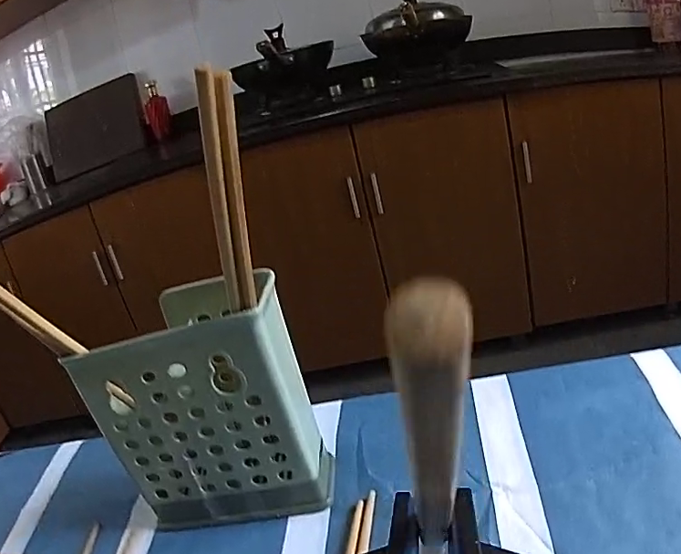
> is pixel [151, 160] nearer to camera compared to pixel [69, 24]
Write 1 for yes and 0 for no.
1
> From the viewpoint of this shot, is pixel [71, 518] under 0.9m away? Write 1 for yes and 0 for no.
1
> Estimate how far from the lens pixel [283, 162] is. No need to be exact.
The camera is 1.4m from pixel [283, 162].
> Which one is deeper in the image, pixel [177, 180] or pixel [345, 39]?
It would be pixel [345, 39].
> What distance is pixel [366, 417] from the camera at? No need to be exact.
0.4m from the camera.
